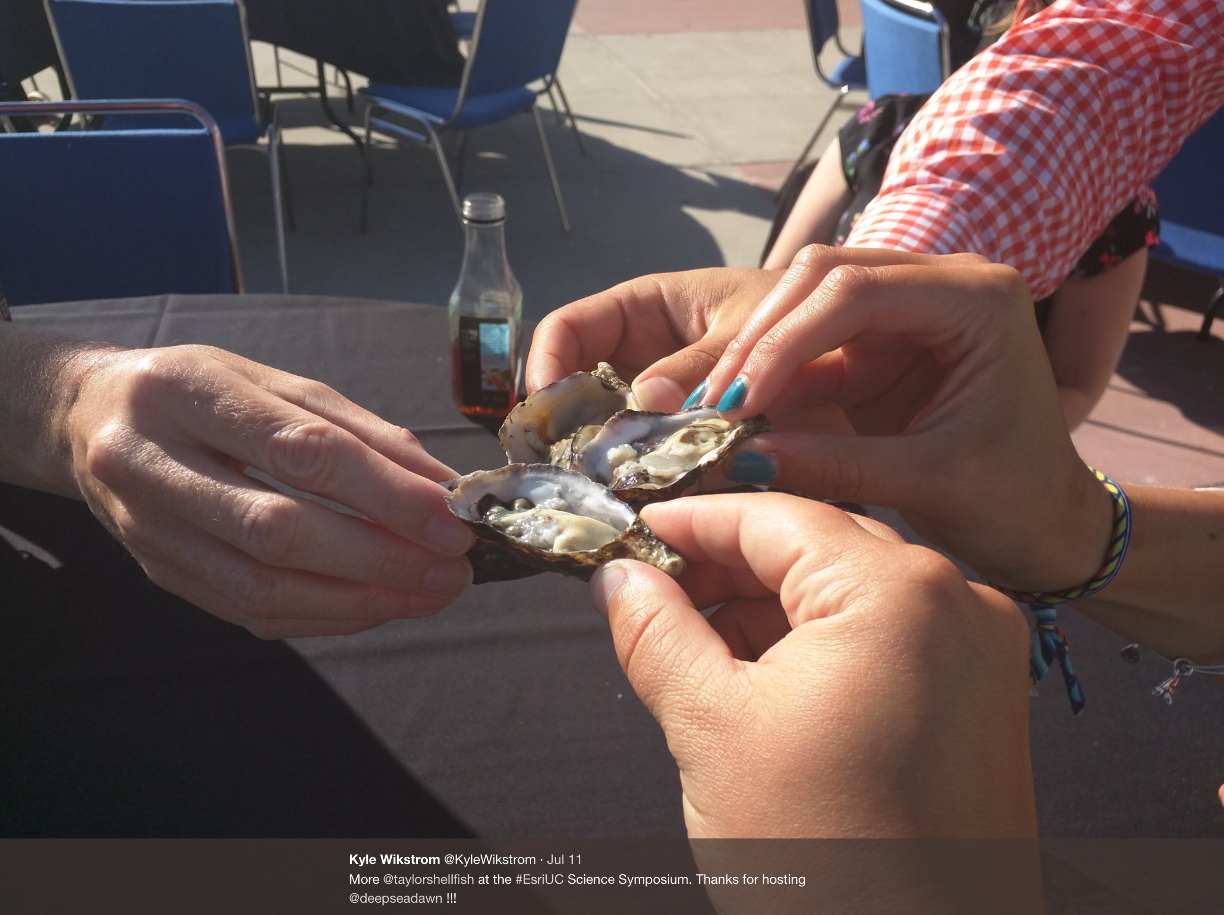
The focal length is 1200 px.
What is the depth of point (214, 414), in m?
0.359
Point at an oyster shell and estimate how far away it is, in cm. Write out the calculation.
Pixel: (550, 524)
Opposite edges: (447, 502), (682, 559)
Apparent size = √((682 - 447)² + (559 - 502)²) = 242 px
Physical size ≈ 8.2 cm
Distance from the camera = focal length × physical size / apparent size = 1200 × 8.2 / 242 = 40.7 cm
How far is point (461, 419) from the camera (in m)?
0.517
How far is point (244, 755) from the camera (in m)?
0.363
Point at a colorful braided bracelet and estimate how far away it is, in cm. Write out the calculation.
Pixel: (1049, 599)
Opposite edges: (1034, 685), (1120, 487)
Apparent size = √((1120 - 1034)² + (685 - 487)²) = 216 px
Physical size ≈ 7.4 cm
Distance from the camera = focal length × physical size / apparent size = 1200 × 7.4 / 216 = 41.1 cm
